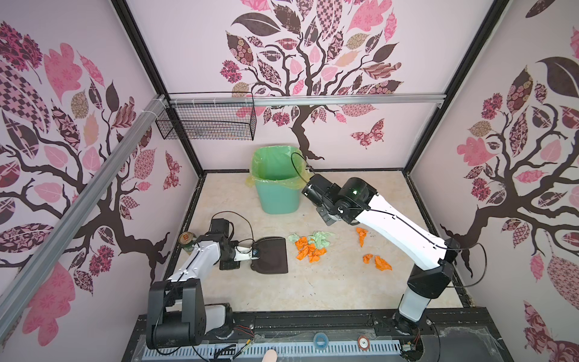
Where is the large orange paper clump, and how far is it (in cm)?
(307, 250), 92.1 cm
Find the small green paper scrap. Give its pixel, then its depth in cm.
(295, 236), 95.6 cm
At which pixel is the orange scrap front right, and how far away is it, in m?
(380, 263), 0.879 m
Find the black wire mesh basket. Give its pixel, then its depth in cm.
(233, 120), 80.9 cm
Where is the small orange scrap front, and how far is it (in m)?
(366, 258), 0.897 m
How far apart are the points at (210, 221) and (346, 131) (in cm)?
76.6
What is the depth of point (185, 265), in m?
0.504
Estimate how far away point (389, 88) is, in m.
0.932
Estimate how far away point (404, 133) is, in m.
1.135
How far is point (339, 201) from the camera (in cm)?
46.6
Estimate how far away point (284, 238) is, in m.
0.972
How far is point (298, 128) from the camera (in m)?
1.082
